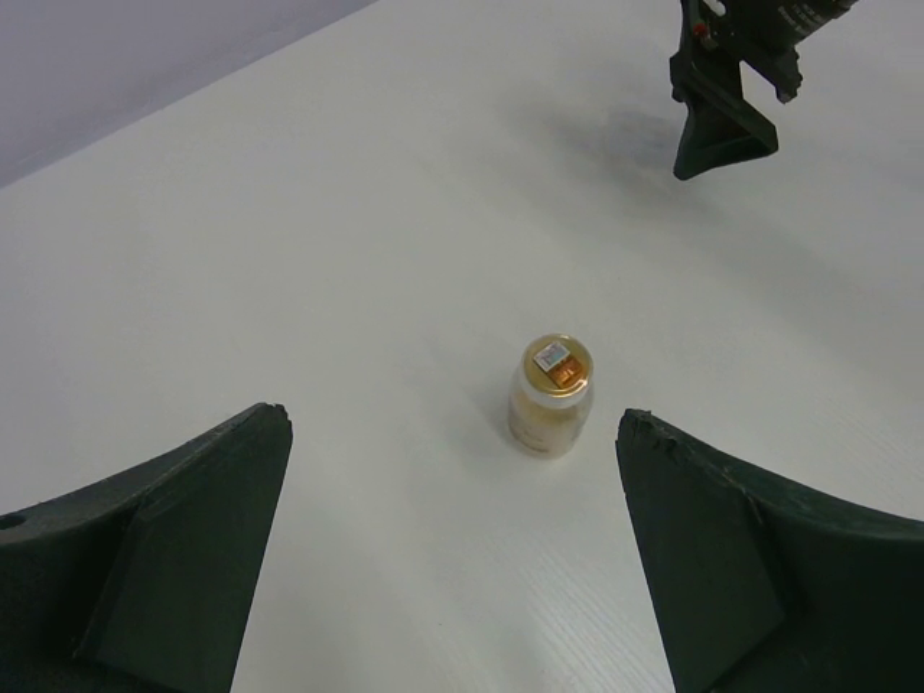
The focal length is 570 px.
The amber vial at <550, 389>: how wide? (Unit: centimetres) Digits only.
4.6
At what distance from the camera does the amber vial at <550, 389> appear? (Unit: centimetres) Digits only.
30.1
